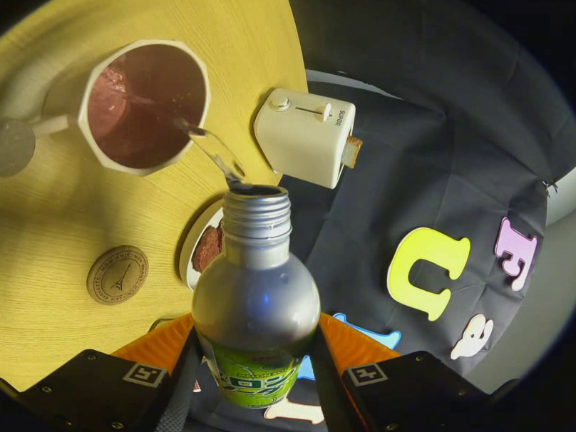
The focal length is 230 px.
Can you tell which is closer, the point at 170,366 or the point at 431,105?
the point at 170,366

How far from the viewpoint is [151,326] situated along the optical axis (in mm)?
300

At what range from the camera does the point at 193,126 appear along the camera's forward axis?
0.12 meters

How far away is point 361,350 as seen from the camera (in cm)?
9.0

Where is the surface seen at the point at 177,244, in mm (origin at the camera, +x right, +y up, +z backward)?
(-158, -46, -306)

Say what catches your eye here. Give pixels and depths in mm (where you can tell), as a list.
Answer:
- small white toaster [305, 135]: 350 mm
- silver bottle [255, 291]: 88 mm
- white cup [145, 106]: 129 mm
- yellow wooden table [26, 213]
- thin clear stream [214, 152]
- white plate [187, 263]: 304 mm

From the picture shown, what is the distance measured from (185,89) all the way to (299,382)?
85.0 centimetres

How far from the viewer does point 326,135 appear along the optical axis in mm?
341

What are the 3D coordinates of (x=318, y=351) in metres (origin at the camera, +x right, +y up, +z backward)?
(0.018, -0.080, -0.102)

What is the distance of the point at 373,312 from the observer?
0.61 metres

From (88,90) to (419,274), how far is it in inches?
31.52

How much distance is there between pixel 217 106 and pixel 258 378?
13.05 inches

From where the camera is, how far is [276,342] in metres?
0.09

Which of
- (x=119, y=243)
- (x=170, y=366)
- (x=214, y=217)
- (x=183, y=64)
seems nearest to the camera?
(x=170, y=366)

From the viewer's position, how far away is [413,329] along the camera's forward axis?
1.937ft

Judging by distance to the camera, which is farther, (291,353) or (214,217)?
(214,217)

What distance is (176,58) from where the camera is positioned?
3.42 inches

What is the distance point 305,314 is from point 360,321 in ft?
2.10
